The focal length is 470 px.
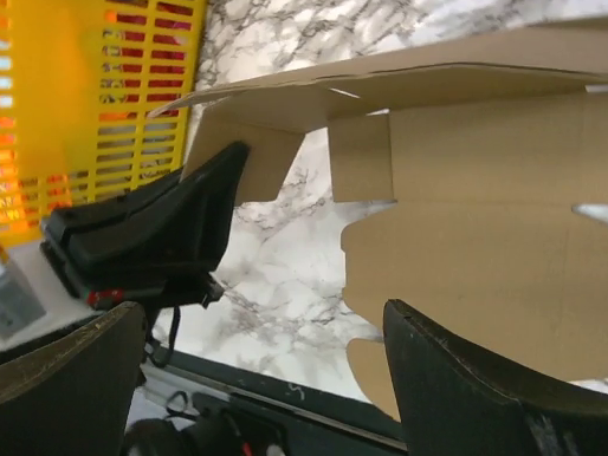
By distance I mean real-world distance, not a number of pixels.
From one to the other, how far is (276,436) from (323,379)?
0.359 feet

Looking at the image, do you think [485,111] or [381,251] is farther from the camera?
[381,251]

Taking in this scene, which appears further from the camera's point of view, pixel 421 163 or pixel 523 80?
pixel 421 163

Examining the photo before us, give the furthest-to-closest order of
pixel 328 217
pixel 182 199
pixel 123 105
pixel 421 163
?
pixel 123 105, pixel 328 217, pixel 421 163, pixel 182 199

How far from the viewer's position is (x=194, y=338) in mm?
601

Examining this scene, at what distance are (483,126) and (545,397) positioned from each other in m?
0.230

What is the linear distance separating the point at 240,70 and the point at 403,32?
0.188 m

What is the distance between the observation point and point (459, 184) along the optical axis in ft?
0.962

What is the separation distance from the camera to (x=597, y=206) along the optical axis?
0.801 feet

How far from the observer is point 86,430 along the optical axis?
0.100 m

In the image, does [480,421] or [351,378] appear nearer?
[480,421]

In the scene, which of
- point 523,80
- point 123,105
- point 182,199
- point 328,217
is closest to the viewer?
point 523,80

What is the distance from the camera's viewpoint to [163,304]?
0.276 m

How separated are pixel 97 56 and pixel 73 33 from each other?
0.028 metres

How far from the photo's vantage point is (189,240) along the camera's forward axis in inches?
11.50

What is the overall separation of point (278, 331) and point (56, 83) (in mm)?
306

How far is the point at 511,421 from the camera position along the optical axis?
0.219 ft

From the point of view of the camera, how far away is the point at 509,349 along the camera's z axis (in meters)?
0.284

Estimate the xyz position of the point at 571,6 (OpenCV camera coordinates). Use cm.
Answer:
(13.4, -11.1, 24.3)

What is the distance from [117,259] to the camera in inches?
9.86

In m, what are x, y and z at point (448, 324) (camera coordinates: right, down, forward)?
(0.097, 0.065, 0.312)

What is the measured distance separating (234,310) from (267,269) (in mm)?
87

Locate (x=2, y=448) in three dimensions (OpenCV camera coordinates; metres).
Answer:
(-0.048, 0.035, 0.069)
